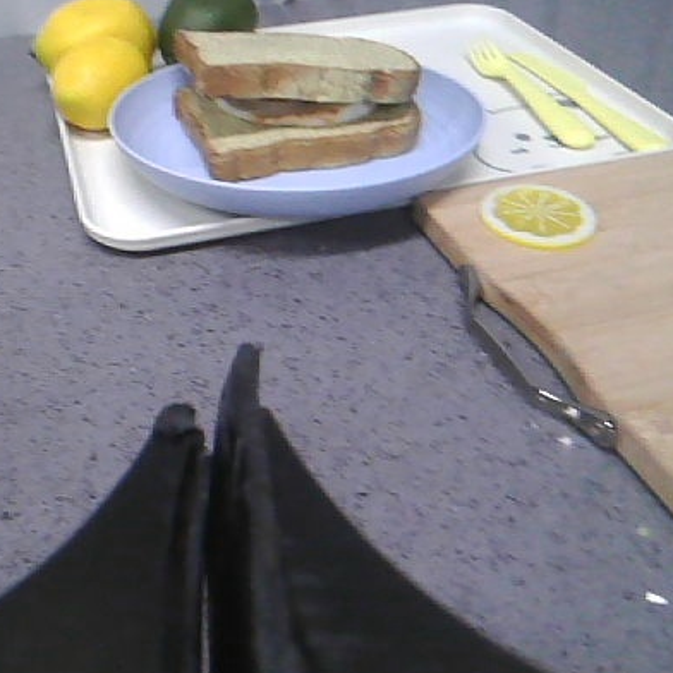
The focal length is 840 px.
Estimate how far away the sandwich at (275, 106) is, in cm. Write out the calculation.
Real span: about 15.0 cm
Edges: (175, 106), (416, 106)
Span in pixels = 416 - 175 = 241 px
Depth = focal length * real span / span in pixels = 840 * 15.0 / 241 = 52.3 cm
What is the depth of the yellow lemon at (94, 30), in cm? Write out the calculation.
Real span: about 8.2 cm
Edges: (37, 34), (154, 26)
Span in pixels = sqrt((154 - 37)^2 + (34 - 26)^2) = 117 px
Depth = focal length * real span / span in pixels = 840 * 8.2 / 117 = 58.9 cm
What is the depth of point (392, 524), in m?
0.31
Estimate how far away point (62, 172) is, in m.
0.54
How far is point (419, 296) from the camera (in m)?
0.42
